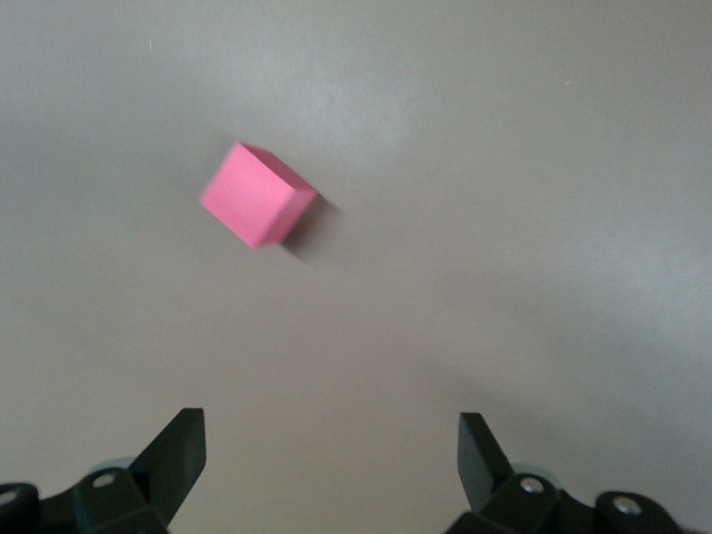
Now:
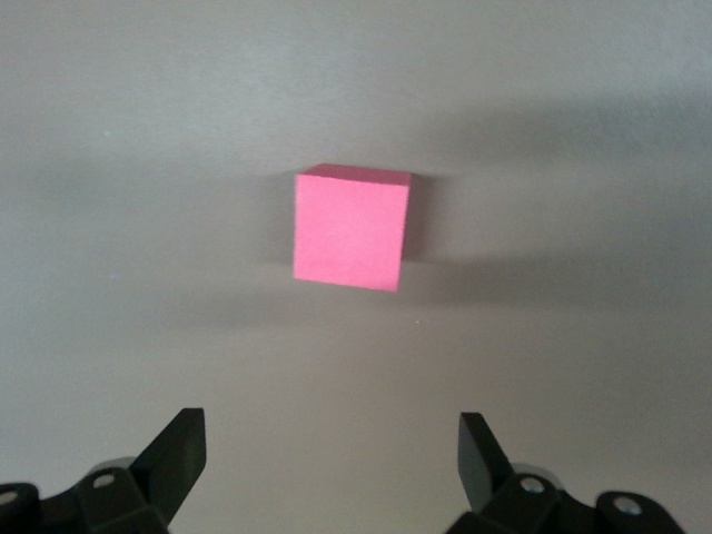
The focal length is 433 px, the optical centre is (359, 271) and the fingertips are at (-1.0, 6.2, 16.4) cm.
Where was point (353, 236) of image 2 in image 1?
[247, 199]
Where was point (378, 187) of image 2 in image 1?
[281, 181]
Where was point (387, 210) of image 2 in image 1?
[274, 196]
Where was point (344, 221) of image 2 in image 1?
[247, 187]
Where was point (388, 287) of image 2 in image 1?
[252, 244]
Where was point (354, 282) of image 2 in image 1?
[234, 229]
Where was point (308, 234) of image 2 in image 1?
[223, 180]
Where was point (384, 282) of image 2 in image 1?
[250, 239]
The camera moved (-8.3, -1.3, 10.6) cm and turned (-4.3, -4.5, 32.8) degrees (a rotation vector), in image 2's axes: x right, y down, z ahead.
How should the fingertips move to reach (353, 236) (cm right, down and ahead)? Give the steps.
In image 1: (247, 199)
Lens distortion: small
With the camera's turn undone = (247, 199) rotated by (4.3, 4.5, -32.8) degrees = (250, 231)
Parallax in x = 250 - 353 = -103 px
Pixels from centre = 250 - 359 = -109 px
Depth = (focal length * move right - pixels from centre * move ahead) / parallax = (433 * (-8.3) - (-109) * 10.6) / (-103) = (-3593.9 - (-1155.4)) / (-103) = -2438.5 / (-103) = 23.7 cm
Right of the camera = (x - centre x) * depth / focal length = (353 - 359) * 23.7 / 433 = -0.3 cm
Down from the camera = (y - centre y) * depth / focal length = (236 - 271) * 23.7 / 433 = -1.9 cm
From the fingertips = (right, down, depth) - fingertips = (-0.3, -1.9, 23.7) - (-1.0, 6.2, 16.4) = (0.7, -8.1, 7.3) cm
Between the fingers? no
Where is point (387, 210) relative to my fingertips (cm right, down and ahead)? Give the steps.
In image 1: (274, 196)
Lens distortion: small
With the camera's turn undone = (274, 196) rotated by (4.3, 4.5, -32.8) degrees = (270, 214)
Parallax in x = 270 - 387 = -117 px
Pixels from centre = 270 - 359 = -89 px
Depth = (focal length * move right - pixels from centre * move ahead) / parallax = (433 * (-8.3) - (-89) * 10.6) / (-117) = (-3593.9 - (-943.4)) / (-117) = -2650.5 / (-117) = 22.7 cm
Right of the camera = (x - centre x) * depth / focal length = (387 - 359) * 22.7 / 433 = 1.5 cm
Down from the camera = (y - centre y) * depth / focal length = (210 - 271) * 22.7 / 433 = -3.2 cm
From the fingertips = (right, down, depth) - fingertips = (1.5, -3.2, 22.7) - (-1.0, 6.2, 16.4) = (2.5, -9.4, 6.3) cm
Between the fingers? no
